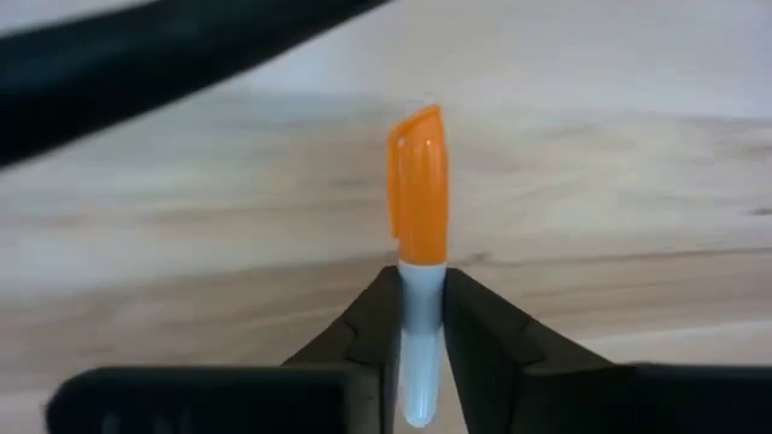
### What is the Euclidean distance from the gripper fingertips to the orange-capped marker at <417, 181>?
32 millimeters.

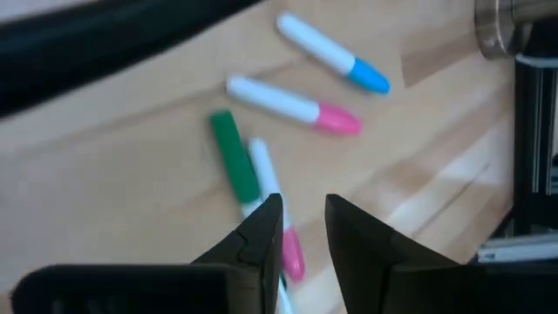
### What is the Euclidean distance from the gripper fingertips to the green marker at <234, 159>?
45 millimeters.

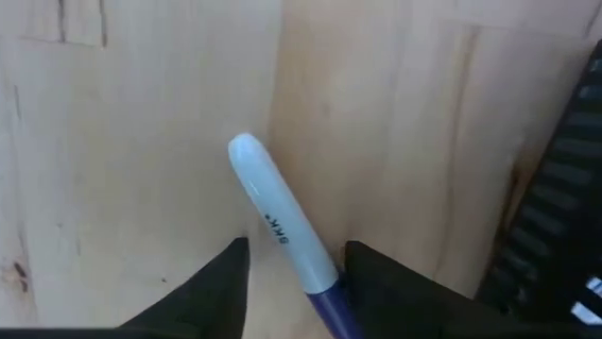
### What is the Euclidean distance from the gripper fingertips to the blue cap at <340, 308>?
22 millimeters.

